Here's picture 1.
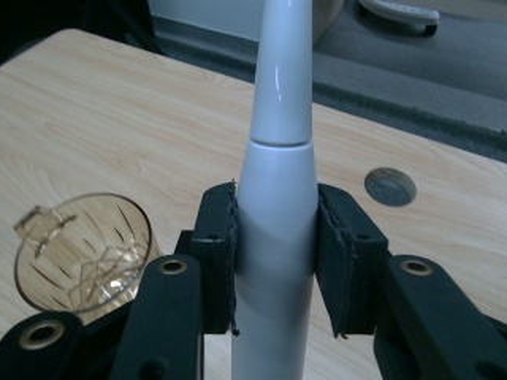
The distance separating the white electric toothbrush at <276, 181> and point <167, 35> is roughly 170.0 centimeters.
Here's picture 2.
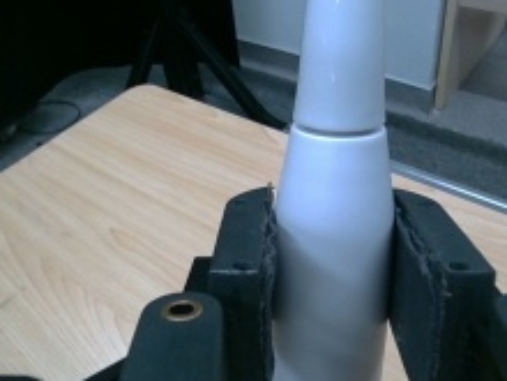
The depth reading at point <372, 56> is 8.2 centimeters.
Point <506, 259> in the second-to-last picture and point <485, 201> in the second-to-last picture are 5.9 centimeters apart.
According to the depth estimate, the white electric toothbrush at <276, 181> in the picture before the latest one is 8.5 centimeters from the camera.
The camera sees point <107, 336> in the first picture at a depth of 6.4 centimeters.
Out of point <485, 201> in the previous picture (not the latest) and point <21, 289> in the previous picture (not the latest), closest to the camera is point <21, 289> in the previous picture (not the latest).
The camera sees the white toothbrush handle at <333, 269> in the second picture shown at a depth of 8.7 centimeters.
